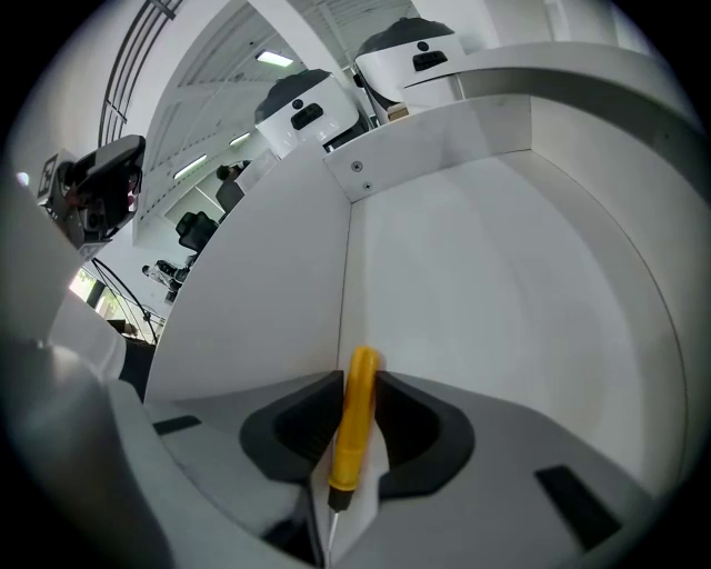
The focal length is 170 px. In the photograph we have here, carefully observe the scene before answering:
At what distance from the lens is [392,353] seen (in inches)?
4.42

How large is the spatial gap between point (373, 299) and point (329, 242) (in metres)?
0.073

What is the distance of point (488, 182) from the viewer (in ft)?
0.461

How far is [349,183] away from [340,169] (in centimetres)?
2.4

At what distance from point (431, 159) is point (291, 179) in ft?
0.583

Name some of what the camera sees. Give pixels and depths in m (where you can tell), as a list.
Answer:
- drawer [347,211]: 0.223 m
- yellow plastic handle [353,428]

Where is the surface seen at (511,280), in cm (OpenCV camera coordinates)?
(10.7, -0.5, 9.4)

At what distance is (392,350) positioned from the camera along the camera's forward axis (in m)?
0.114

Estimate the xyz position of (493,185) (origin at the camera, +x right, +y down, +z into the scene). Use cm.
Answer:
(14.7, -11.2, 13.6)

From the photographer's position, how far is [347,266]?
179mm

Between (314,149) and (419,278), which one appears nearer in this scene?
(419,278)

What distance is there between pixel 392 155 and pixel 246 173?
5.743 ft

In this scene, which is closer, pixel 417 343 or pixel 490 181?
pixel 417 343

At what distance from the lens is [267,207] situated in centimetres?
10.2

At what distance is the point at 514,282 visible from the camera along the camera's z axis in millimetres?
92

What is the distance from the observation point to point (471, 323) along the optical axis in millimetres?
96

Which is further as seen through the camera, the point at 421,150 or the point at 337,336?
the point at 421,150

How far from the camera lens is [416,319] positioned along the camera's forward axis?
0.117 meters
